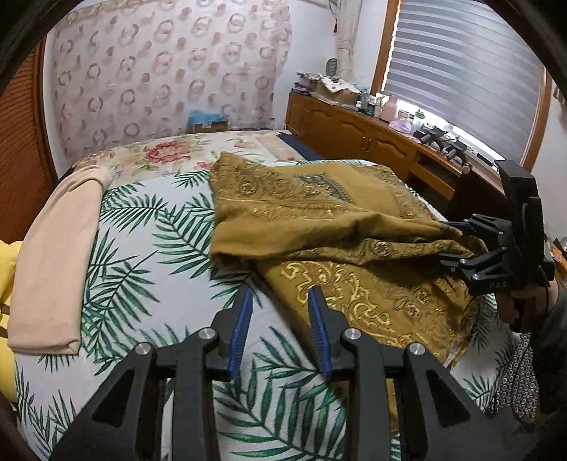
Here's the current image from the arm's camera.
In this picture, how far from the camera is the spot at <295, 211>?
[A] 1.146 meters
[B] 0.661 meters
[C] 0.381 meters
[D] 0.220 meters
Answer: D
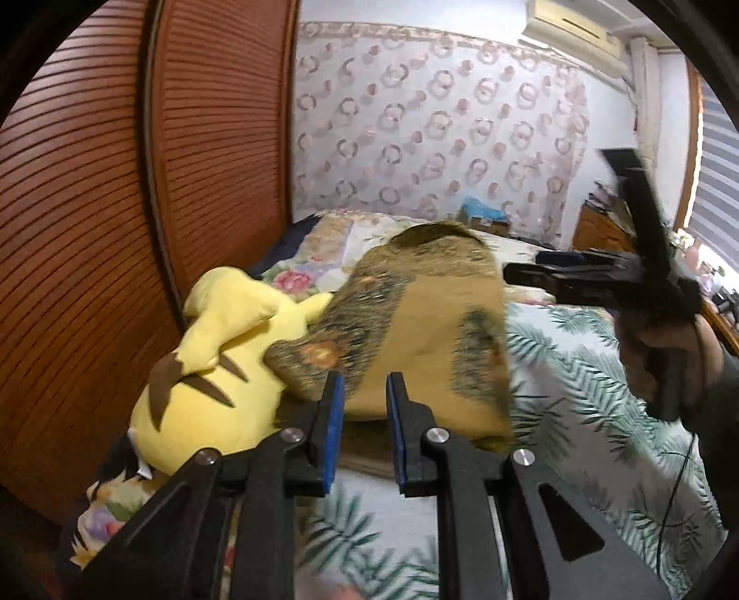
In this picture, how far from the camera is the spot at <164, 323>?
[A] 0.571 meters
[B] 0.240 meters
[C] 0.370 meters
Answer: A
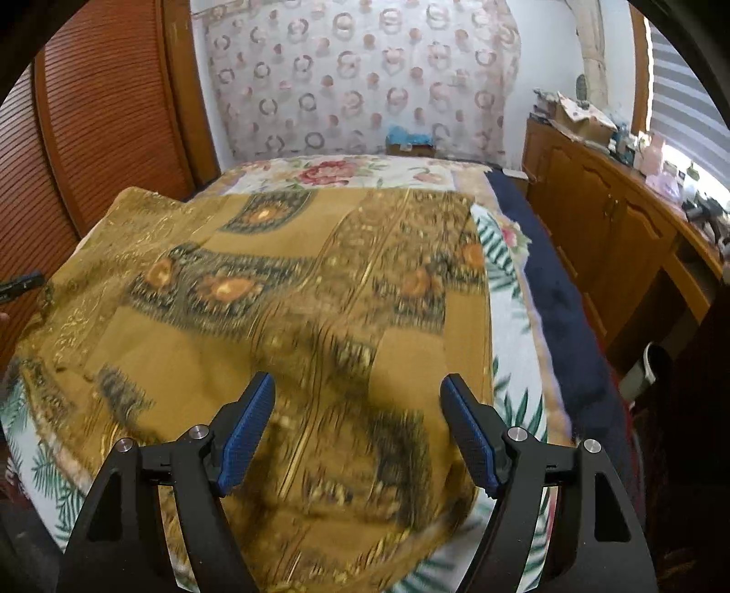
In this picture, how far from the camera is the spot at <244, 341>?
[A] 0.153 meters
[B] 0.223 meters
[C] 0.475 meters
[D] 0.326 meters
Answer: A
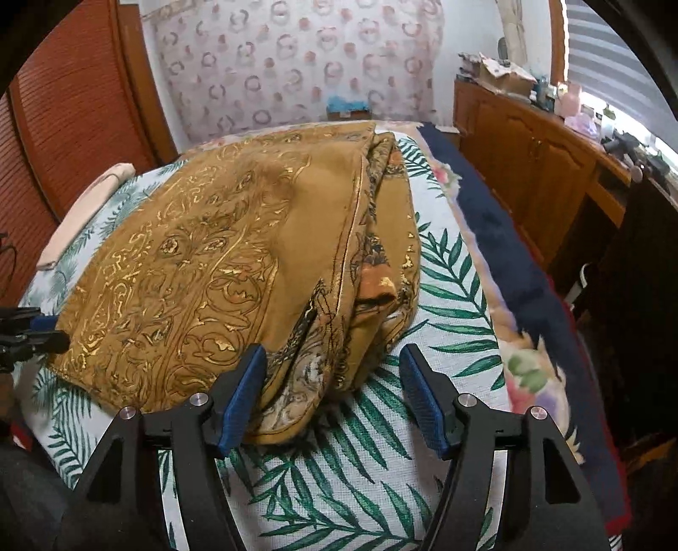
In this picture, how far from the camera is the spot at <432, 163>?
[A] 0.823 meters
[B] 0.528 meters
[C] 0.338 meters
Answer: A
